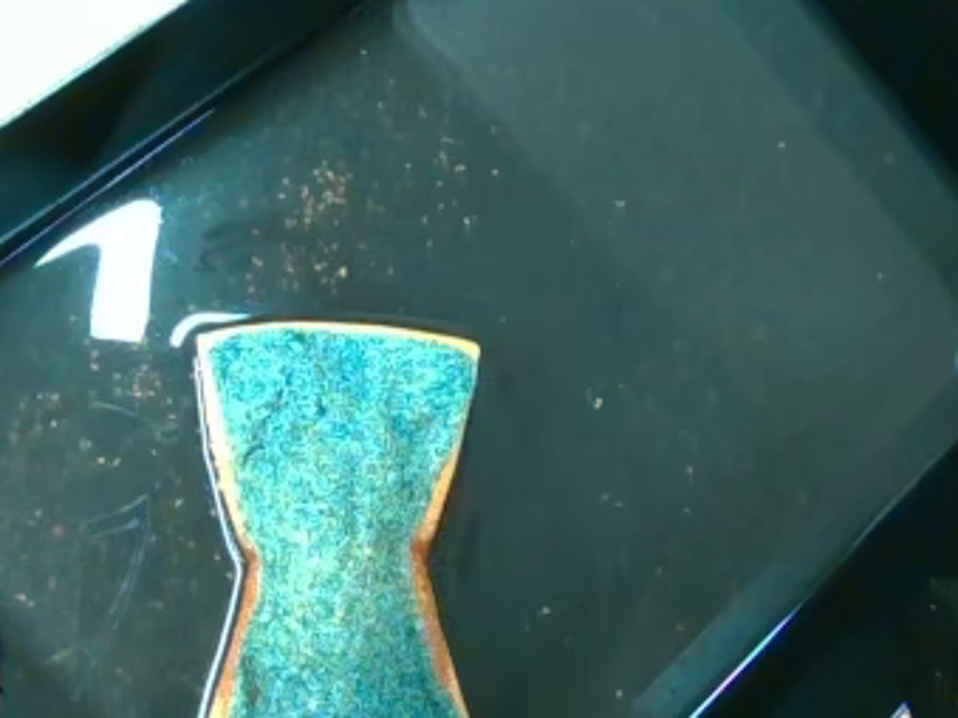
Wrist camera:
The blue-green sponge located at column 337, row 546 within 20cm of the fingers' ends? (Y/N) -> Y
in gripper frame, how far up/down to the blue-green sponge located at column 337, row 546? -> down by 3.4cm
